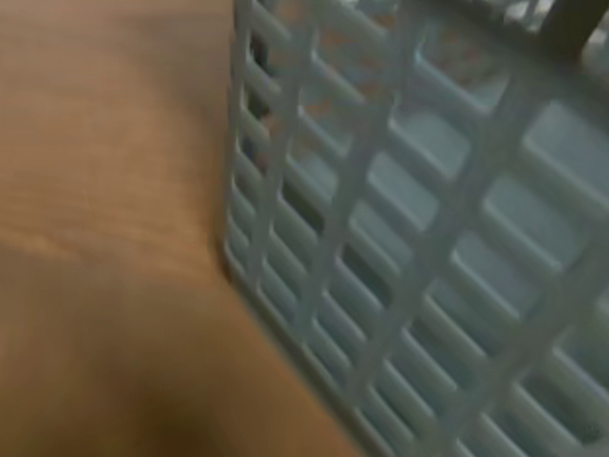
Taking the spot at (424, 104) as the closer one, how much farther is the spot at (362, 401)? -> ~108 millimetres
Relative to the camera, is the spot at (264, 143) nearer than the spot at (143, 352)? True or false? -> true
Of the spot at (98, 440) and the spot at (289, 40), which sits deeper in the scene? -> the spot at (98, 440)
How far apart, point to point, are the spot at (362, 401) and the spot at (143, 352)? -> ~114 millimetres
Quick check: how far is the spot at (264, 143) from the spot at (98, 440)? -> ~158 millimetres
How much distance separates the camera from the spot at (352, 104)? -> ~197 millimetres
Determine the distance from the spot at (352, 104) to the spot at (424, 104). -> ~28 millimetres
